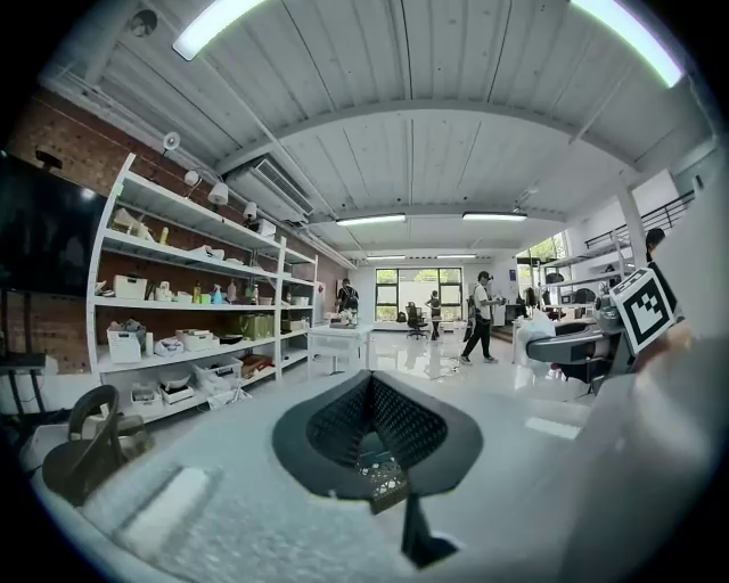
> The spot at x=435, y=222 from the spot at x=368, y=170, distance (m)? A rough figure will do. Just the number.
2.0
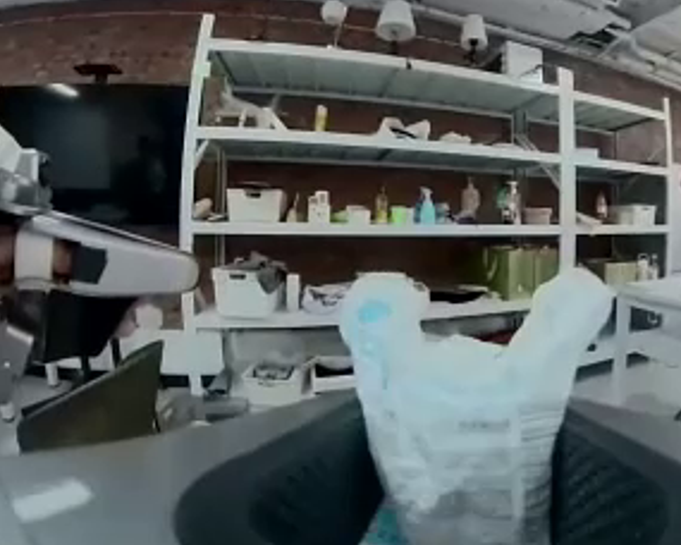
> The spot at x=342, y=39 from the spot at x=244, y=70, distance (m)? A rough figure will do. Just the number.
0.8
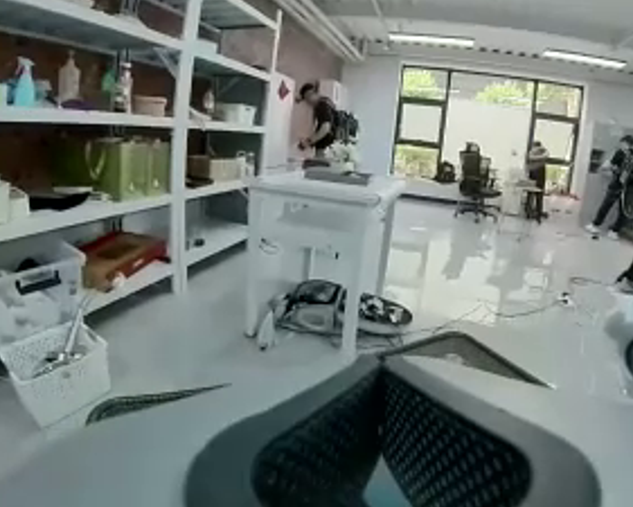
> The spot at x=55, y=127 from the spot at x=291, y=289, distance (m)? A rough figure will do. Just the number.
1.7
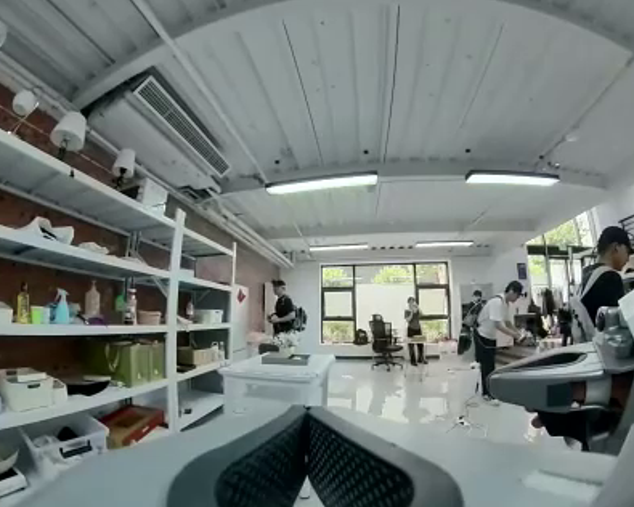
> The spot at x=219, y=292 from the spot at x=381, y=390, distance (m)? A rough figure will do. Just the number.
2.6
